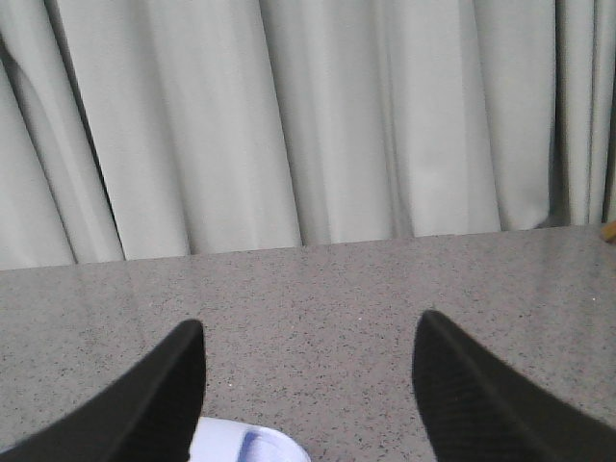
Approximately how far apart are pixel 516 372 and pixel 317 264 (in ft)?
1.810

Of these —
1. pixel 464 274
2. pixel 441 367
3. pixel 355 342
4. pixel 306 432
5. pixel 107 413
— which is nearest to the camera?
pixel 107 413

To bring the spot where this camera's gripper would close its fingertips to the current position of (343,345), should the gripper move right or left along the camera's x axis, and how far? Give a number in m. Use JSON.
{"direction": "right", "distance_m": 0.031}

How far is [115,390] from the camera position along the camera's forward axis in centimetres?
8.2

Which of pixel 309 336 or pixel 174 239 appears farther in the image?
pixel 174 239

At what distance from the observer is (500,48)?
1.986ft

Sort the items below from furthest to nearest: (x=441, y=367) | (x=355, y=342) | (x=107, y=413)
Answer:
1. (x=355, y=342)
2. (x=441, y=367)
3. (x=107, y=413)

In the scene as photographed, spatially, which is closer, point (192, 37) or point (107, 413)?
point (107, 413)

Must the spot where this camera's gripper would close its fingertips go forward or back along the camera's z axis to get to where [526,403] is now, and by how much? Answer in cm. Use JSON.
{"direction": "back", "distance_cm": 4.3}

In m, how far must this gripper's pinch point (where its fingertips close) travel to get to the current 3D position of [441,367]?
0.033

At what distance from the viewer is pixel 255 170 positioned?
654mm

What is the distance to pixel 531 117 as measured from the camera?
643 millimetres

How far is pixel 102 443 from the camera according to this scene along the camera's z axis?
67mm

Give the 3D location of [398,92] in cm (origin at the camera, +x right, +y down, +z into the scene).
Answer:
(11.7, -17.2, 63.4)

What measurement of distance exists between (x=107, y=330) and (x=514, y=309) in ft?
1.461

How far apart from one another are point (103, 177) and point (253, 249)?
0.759ft

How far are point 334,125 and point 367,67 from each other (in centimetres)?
8.4

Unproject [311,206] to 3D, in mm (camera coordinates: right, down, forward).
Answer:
(0, -21, 696)

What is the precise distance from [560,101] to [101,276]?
67.2 cm

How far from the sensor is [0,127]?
0.634m

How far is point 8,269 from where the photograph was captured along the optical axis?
0.703 m

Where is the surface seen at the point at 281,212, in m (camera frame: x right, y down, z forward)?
(-0.043, -0.013, 0.677)

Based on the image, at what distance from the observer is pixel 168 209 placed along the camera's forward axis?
675 mm

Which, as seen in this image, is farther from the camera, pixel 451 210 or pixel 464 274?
pixel 451 210

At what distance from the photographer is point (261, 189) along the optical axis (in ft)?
2.177

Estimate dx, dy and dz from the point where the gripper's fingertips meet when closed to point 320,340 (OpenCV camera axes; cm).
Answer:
(0.9, 8.9, 36.2)

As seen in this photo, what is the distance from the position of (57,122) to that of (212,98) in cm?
20.4
